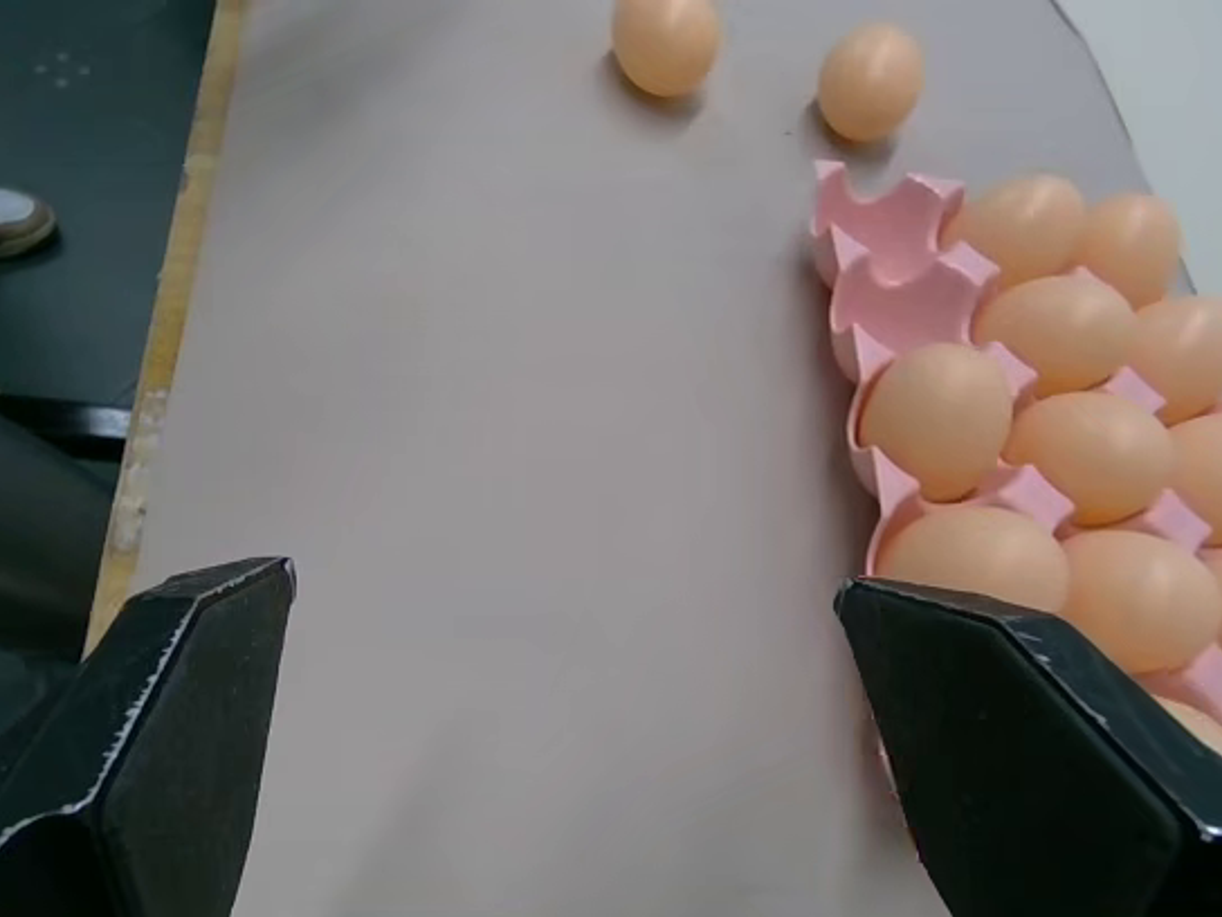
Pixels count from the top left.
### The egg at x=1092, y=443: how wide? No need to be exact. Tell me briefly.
Best guess: 4 cm.

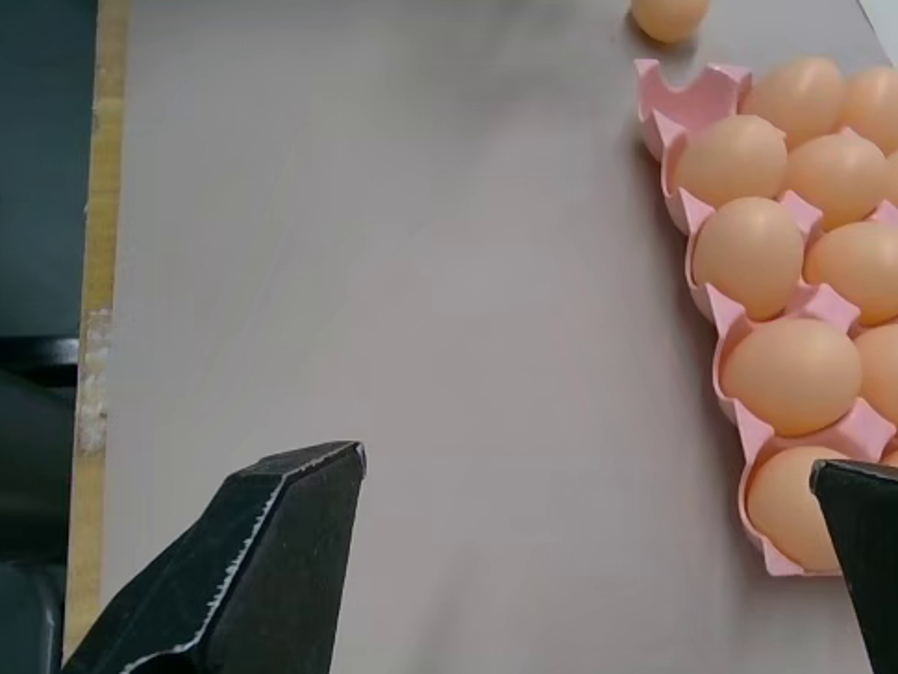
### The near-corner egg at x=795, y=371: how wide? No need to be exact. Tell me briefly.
Best guess: 4 cm.

